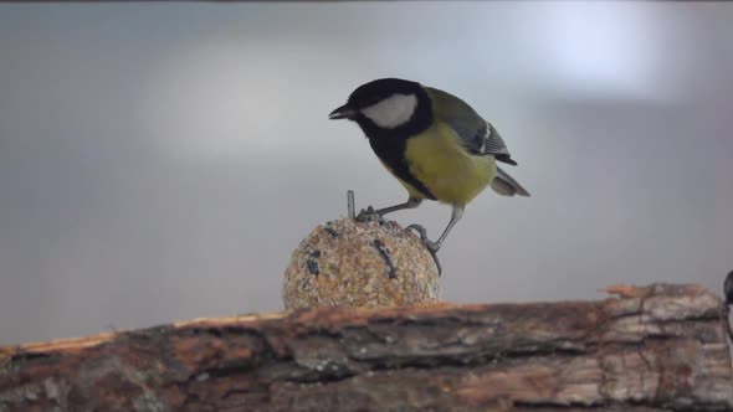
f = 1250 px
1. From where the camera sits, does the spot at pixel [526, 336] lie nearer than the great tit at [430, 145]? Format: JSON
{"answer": true}
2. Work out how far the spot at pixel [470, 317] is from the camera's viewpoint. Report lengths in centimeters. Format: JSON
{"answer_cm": 41.2}
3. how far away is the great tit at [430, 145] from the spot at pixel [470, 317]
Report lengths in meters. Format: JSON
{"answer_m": 0.172}
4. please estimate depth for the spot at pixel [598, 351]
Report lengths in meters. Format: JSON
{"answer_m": 0.412}
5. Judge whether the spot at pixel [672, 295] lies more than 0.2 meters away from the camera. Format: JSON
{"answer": true}
